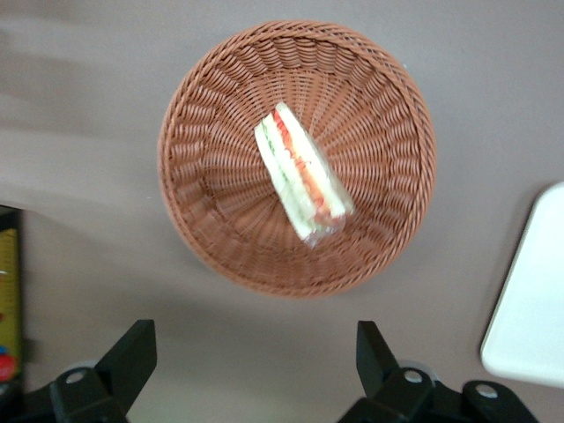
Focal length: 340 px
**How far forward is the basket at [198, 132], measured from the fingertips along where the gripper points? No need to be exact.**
The basket at [198, 132] is 24 cm ahead.

